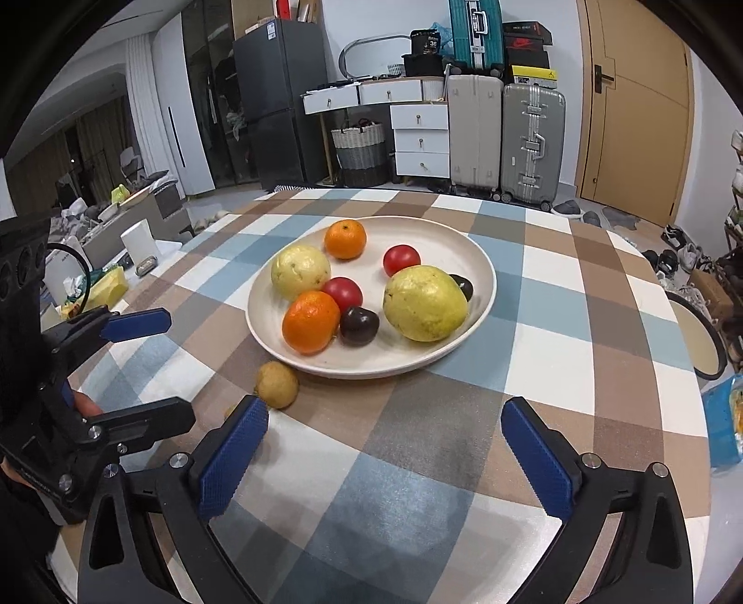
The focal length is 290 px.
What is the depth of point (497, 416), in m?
0.152
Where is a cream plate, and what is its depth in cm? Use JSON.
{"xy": [442, 246], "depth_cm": 26.6}
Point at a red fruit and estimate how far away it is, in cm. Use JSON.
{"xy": [400, 256], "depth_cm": 22.8}
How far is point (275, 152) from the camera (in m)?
2.031
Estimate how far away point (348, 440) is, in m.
0.150
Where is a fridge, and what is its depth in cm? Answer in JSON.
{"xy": [287, 154], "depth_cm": 200.0}
